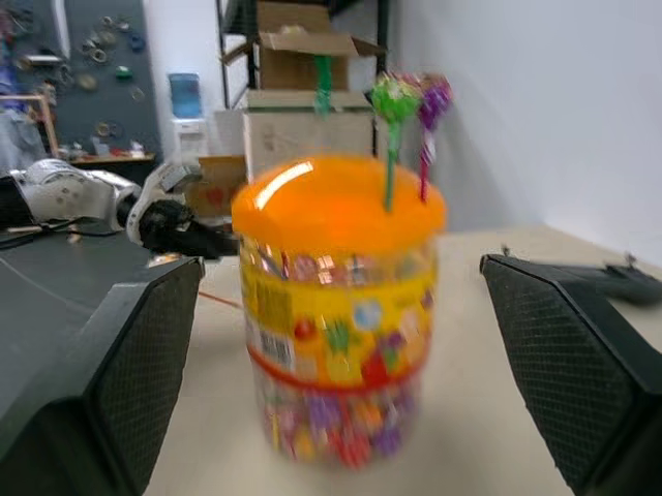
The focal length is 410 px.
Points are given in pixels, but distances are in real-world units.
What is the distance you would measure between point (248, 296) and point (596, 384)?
25.3 cm

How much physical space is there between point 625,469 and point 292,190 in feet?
0.767

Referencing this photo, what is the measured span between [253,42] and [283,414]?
106.9 centimetres

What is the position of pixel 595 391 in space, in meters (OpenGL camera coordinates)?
(0.043, -0.023, -0.064)

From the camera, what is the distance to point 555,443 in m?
0.073

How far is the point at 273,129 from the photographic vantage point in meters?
1.104

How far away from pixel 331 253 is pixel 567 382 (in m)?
0.185

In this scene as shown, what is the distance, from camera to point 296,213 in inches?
10.12

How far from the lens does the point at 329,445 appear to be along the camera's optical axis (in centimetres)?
30.4

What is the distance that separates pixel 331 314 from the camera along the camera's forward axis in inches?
10.30

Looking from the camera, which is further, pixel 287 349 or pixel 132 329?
pixel 287 349

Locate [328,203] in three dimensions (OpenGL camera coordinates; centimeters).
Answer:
(0.2, 2.8, -25.9)

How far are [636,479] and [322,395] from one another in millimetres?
241

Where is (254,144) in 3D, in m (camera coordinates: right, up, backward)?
(-0.192, 0.280, -1.108)

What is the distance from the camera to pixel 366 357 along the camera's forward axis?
10.73 inches

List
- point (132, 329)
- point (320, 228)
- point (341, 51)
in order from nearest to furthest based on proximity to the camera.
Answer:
point (132, 329)
point (320, 228)
point (341, 51)

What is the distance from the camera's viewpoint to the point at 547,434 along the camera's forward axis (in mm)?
76

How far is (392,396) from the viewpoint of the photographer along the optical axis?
0.293 meters

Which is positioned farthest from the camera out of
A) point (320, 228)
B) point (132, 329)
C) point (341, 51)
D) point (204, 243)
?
point (341, 51)

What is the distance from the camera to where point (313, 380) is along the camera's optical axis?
28.2cm

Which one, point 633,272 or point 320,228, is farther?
point 633,272

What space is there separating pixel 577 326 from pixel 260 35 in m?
1.136

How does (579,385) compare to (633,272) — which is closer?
(579,385)
